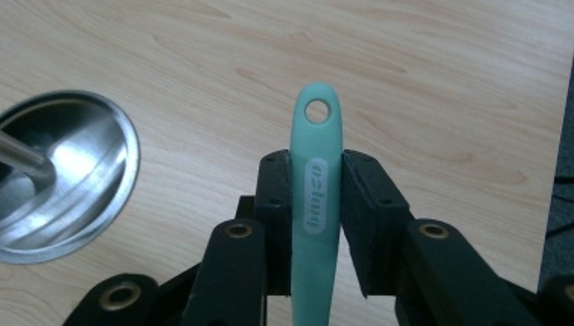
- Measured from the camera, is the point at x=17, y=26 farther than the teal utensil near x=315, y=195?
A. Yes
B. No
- A.
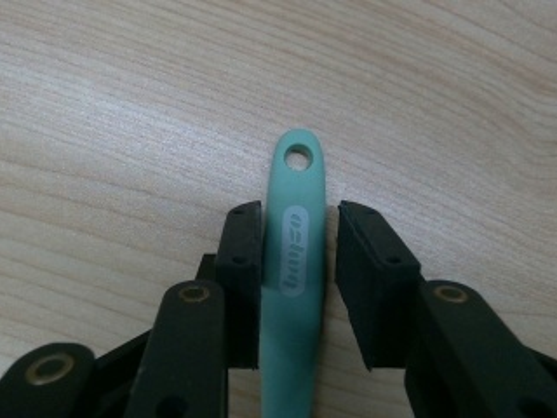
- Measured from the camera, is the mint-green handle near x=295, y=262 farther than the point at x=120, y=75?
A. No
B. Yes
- A.
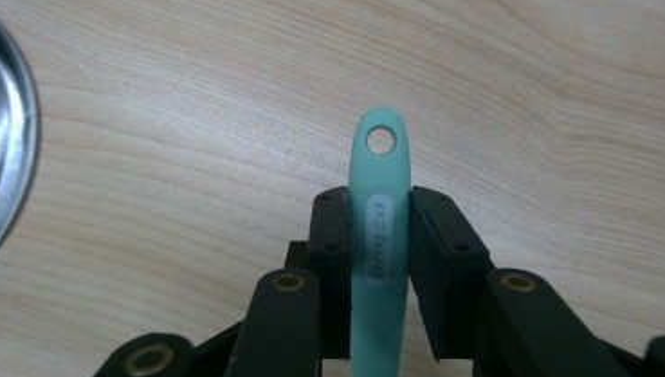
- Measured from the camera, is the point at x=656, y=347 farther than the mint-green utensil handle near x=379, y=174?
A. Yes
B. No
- B.
